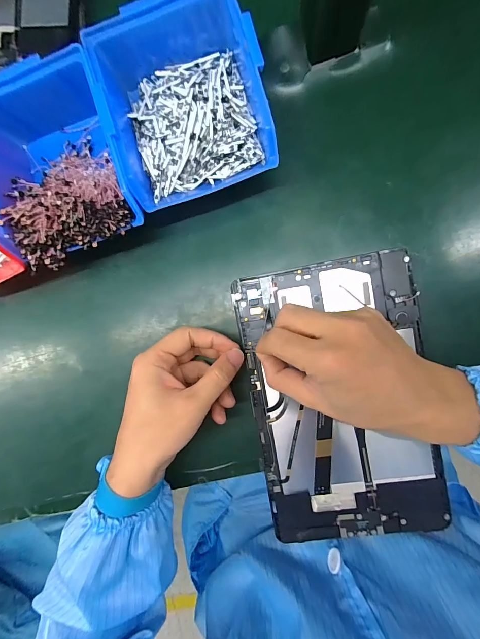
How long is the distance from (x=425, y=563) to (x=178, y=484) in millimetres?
226

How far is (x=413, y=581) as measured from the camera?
0.779 feet

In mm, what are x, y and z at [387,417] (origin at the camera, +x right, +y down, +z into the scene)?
(97, 65, 199)

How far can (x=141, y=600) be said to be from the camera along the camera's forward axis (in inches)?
9.53

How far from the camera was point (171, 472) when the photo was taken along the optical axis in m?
0.304

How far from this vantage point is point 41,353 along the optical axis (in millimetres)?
327

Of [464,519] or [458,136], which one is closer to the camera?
[458,136]

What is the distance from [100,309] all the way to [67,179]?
120 mm

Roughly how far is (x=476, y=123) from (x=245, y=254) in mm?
236

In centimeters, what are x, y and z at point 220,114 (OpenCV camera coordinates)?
(-1.7, -17.7, 27.8)

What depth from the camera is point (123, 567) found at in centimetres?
24.2

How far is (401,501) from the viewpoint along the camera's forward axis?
0.258 meters

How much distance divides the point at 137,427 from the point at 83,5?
1.325ft

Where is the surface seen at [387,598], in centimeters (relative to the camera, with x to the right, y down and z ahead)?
(11.5, 21.9, 23.0)

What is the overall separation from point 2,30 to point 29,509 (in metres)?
0.489

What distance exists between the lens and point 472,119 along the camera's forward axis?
0.939 ft

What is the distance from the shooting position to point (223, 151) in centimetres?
27.9

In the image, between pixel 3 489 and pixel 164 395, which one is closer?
pixel 164 395

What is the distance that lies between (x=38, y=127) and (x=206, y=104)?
17.2 cm

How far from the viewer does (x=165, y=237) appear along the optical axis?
315 mm

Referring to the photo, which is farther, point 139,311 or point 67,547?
point 139,311

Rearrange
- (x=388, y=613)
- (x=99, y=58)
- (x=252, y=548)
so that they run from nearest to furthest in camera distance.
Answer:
(x=388, y=613) < (x=99, y=58) < (x=252, y=548)

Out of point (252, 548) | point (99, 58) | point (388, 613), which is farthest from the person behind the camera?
point (252, 548)
